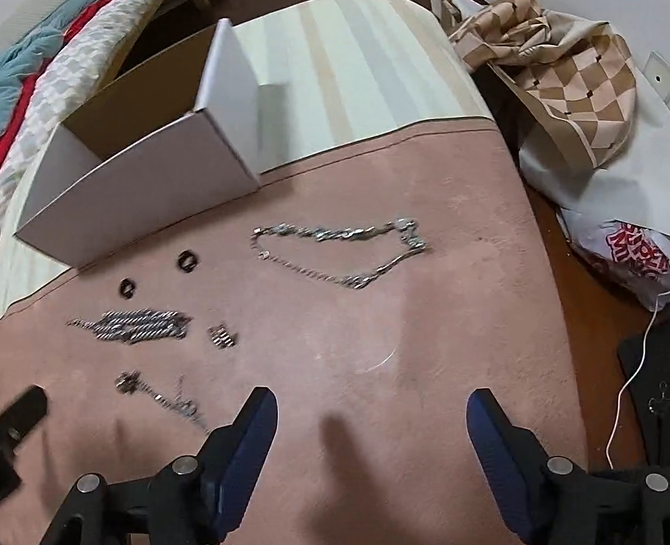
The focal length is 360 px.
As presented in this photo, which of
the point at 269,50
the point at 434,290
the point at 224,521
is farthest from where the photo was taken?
the point at 269,50

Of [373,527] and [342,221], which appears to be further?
[342,221]

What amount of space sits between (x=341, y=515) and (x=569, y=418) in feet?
0.367

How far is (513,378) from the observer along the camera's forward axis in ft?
0.447

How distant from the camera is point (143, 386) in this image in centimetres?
18.1

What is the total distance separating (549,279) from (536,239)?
23mm

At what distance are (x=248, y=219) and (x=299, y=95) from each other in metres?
0.111

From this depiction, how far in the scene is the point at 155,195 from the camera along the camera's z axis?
0.634ft

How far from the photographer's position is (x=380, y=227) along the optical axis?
0.593 ft

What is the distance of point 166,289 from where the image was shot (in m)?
0.202

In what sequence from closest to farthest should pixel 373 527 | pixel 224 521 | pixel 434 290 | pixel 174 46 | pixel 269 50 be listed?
pixel 224 521 < pixel 373 527 < pixel 434 290 < pixel 174 46 < pixel 269 50

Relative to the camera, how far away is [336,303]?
0.170 metres

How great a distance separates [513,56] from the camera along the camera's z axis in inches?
19.68

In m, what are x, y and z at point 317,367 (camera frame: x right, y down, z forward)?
(-0.008, 0.044, 0.160)

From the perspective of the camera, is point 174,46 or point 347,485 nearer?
point 347,485

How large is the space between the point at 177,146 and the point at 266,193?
63mm

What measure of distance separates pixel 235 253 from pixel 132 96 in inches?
7.17

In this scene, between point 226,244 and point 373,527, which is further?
point 226,244

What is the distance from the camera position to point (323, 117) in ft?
0.741

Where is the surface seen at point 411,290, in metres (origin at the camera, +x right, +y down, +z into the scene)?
(0.036, 0.008, 0.164)

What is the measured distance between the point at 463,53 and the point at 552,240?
38.1cm

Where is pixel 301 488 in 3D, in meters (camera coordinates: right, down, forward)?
(-0.017, 0.097, 0.139)

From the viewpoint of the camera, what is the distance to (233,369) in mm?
171
